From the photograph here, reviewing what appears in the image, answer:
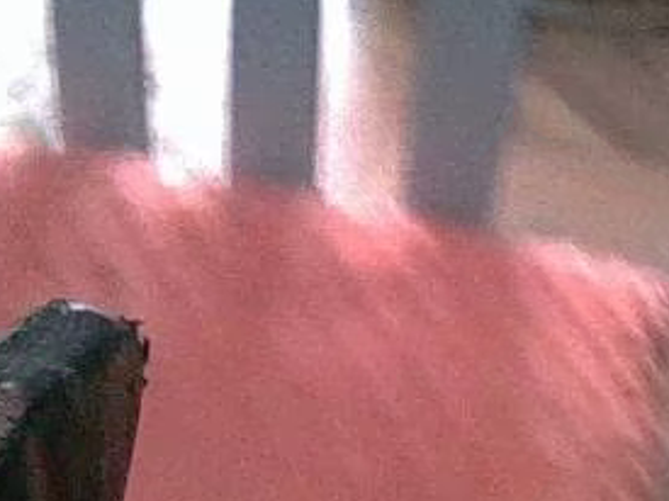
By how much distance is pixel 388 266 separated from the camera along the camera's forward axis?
0.389 metres

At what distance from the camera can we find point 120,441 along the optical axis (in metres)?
0.098

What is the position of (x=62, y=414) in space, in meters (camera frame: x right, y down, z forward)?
(-0.021, 0.013, 0.079)

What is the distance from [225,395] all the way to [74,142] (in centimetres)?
21.3

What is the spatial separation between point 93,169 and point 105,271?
7.5 cm

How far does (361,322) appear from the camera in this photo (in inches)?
14.31

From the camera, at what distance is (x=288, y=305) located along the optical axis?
0.369m

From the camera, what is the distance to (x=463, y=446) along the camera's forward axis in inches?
12.88

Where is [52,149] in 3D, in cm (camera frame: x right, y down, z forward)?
(-12.7, -4.5, 46.0)

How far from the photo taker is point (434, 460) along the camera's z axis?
32.2cm

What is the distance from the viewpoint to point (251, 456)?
324 mm

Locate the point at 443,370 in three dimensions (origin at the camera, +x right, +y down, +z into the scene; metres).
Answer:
(0.040, 0.044, 0.350)

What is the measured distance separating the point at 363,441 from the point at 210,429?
0.051m

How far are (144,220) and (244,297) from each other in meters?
0.062

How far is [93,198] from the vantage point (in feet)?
1.369

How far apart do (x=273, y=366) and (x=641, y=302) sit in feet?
0.531

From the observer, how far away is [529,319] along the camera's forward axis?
14.87 inches

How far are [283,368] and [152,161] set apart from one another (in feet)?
0.489
